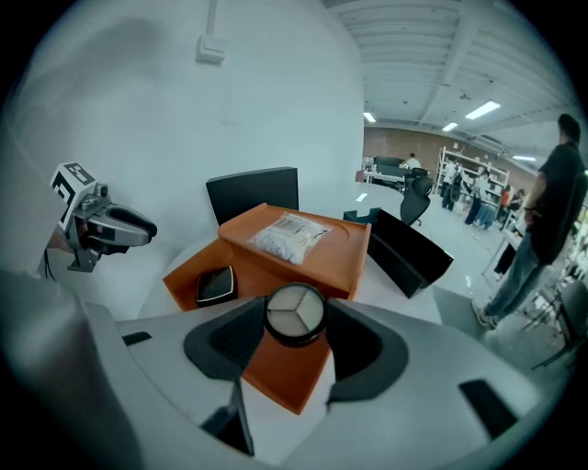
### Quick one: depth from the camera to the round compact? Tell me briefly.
The camera is 104 mm from the round compact.

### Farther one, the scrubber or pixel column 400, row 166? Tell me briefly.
This photo doesn't show any scrubber.

